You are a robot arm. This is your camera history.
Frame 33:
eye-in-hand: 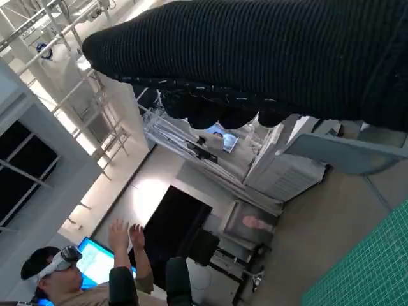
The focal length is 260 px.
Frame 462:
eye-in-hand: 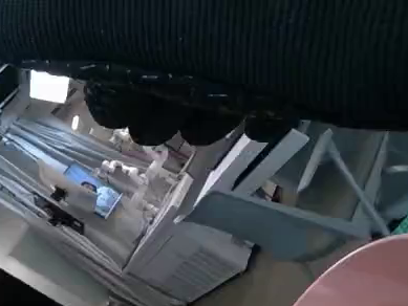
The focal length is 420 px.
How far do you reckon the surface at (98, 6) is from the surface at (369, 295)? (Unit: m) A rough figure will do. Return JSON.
{"result_m": 0.23}
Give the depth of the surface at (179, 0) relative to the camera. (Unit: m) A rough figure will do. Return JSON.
{"result_m": 0.08}
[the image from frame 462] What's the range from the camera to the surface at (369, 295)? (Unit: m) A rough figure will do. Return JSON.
{"result_m": 0.25}
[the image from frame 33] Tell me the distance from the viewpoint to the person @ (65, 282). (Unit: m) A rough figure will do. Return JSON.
{"result_m": 0.96}
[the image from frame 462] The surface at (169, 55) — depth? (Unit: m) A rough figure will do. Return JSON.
{"result_m": 0.08}
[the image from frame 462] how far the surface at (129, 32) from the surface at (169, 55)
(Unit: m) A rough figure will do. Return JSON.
{"result_m": 0.01}
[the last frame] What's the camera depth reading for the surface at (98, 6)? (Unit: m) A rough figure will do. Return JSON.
{"result_m": 0.08}
